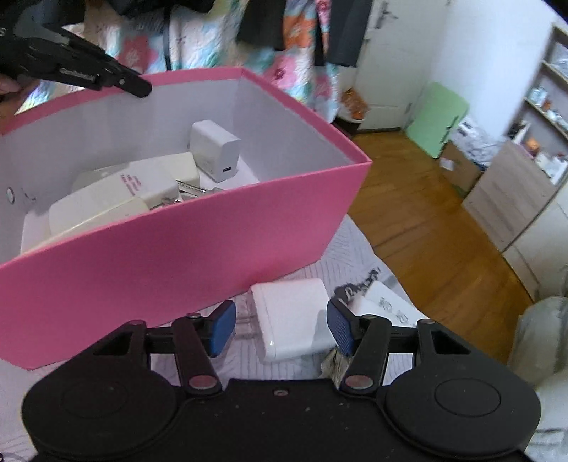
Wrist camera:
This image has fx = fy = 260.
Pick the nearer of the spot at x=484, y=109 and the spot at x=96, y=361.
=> The spot at x=96, y=361
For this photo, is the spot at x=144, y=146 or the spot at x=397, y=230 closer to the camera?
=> The spot at x=144, y=146
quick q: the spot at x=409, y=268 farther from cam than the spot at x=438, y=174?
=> Nope
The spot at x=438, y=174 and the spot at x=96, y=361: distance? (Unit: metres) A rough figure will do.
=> 2.1m
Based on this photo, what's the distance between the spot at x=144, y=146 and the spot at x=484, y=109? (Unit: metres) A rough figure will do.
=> 2.1m
